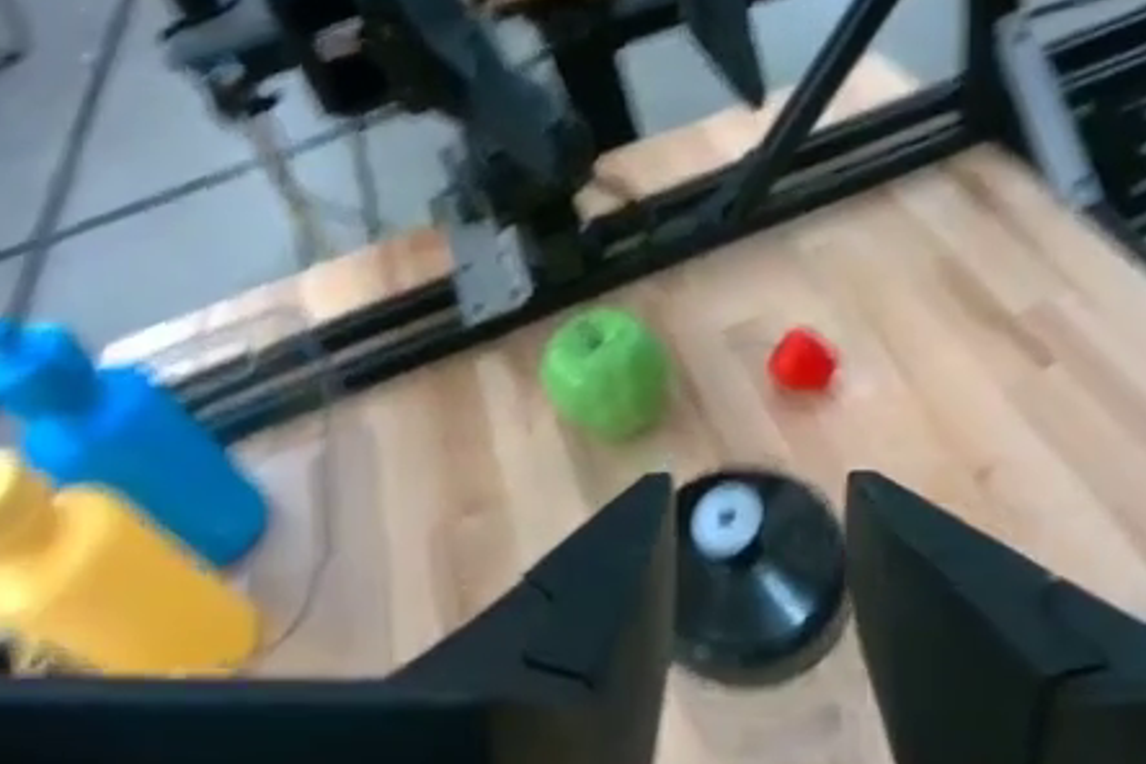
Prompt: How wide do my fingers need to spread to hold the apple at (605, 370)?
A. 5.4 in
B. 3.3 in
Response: B. 3.3 in

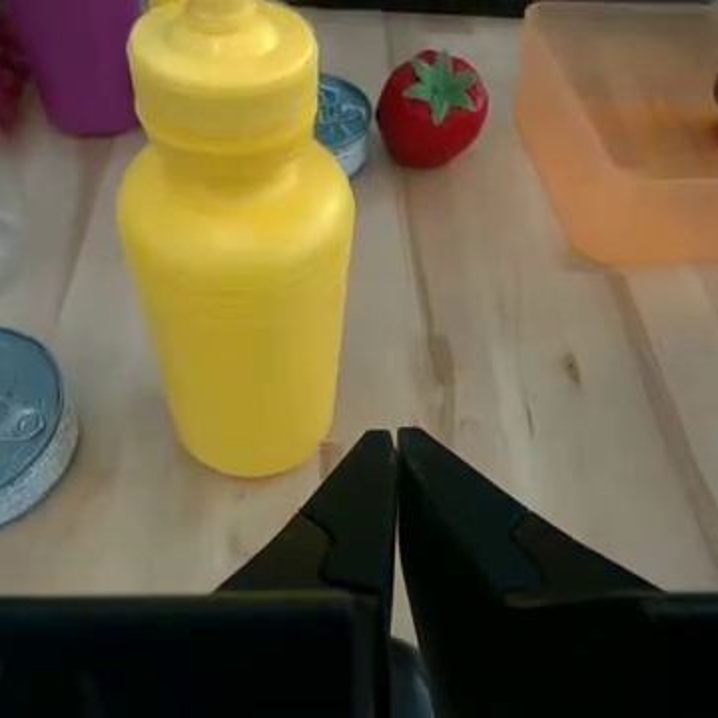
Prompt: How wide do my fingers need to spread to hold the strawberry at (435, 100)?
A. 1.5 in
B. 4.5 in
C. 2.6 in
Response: C. 2.6 in

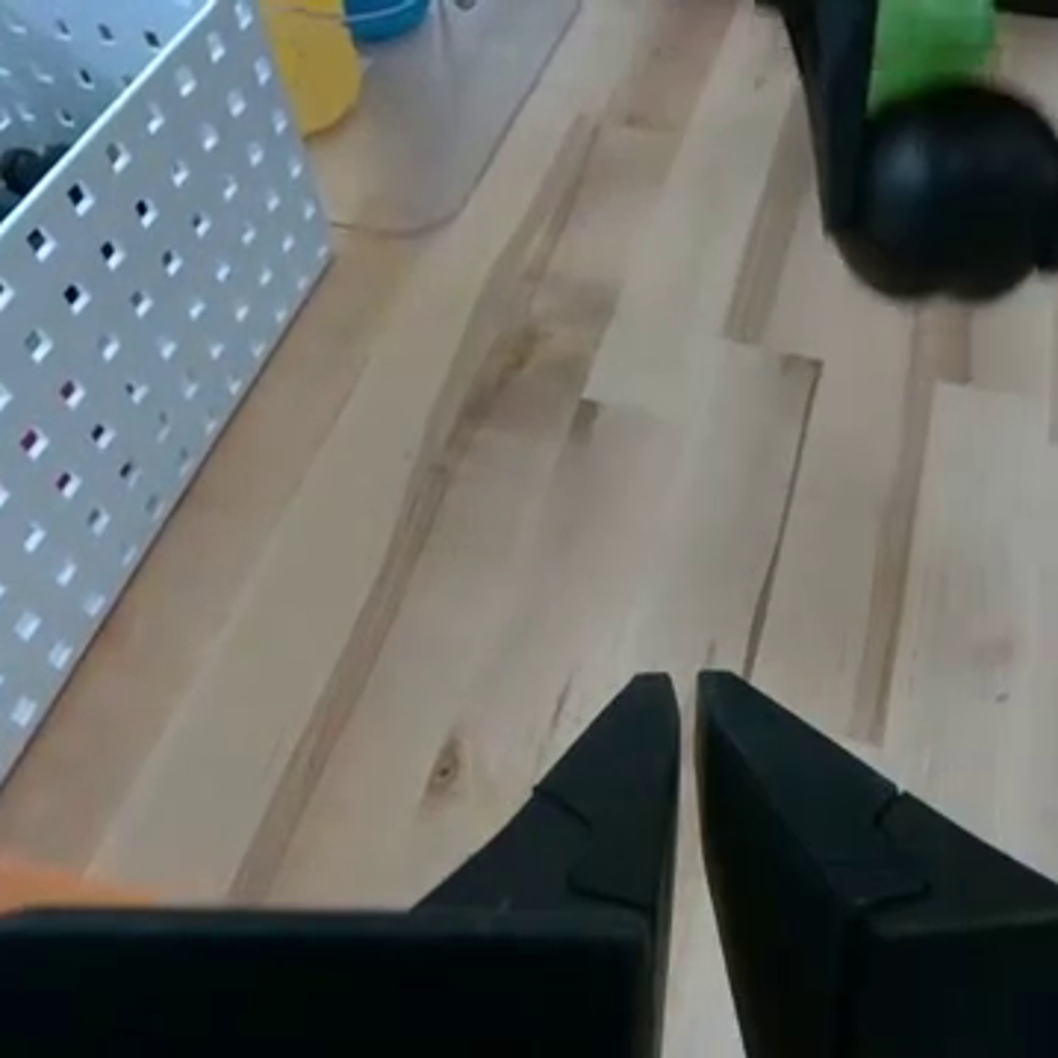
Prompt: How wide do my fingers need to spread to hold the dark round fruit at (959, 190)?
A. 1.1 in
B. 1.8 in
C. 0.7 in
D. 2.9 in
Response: B. 1.8 in

